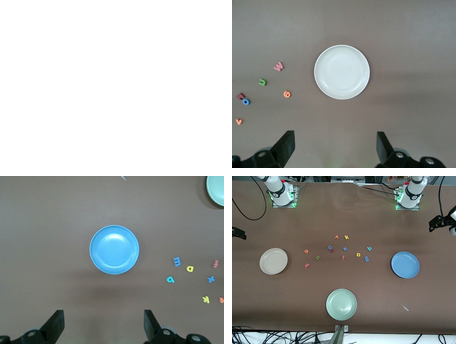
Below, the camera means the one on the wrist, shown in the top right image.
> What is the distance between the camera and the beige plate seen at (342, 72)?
20.4 inches.
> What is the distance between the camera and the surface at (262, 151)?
4.6 inches.
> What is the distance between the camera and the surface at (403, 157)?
4.0 inches.
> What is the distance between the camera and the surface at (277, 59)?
20.5 inches.
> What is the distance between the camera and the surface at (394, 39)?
19.1 inches.
